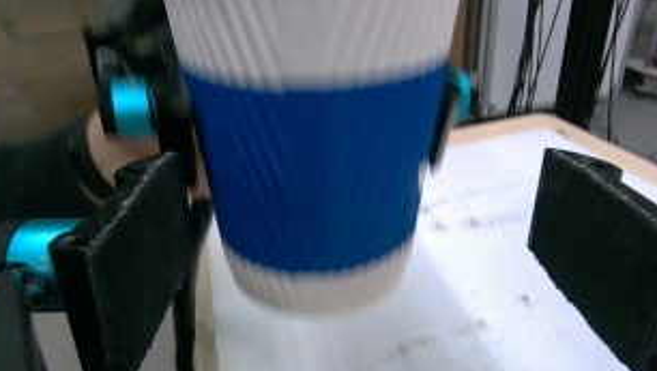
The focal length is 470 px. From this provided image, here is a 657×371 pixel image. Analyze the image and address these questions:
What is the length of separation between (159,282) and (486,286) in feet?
1.215

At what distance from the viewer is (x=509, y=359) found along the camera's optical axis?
0.340 m

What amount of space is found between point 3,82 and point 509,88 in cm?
231.9

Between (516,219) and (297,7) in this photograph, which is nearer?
(297,7)

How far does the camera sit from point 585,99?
1.483 metres

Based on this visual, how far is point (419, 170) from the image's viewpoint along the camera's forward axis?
4.80 inches

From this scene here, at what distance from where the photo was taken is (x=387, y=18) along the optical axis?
9.4 centimetres

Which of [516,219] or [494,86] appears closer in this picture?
[516,219]

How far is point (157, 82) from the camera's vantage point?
127 mm

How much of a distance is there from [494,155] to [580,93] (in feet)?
3.405

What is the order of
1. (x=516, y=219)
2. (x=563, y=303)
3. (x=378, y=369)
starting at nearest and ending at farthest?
(x=378, y=369)
(x=563, y=303)
(x=516, y=219)

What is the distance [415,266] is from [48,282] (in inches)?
15.43

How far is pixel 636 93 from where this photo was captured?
2748 mm

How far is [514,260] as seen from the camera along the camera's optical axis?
0.439 m

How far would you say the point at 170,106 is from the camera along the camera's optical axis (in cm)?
11.5

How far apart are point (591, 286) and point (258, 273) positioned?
7.7 centimetres

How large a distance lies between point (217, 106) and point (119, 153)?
0.163 m

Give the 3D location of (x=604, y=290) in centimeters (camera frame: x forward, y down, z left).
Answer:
(8.5, 1.9, -5.1)

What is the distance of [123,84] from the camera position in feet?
0.398

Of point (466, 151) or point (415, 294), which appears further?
point (466, 151)

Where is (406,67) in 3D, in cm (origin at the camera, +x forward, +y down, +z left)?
(10.2, -2.5, -1.7)

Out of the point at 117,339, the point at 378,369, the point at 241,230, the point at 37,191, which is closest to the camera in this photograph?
the point at 117,339

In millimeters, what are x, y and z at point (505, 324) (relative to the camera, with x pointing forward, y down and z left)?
(370, 112, -142)
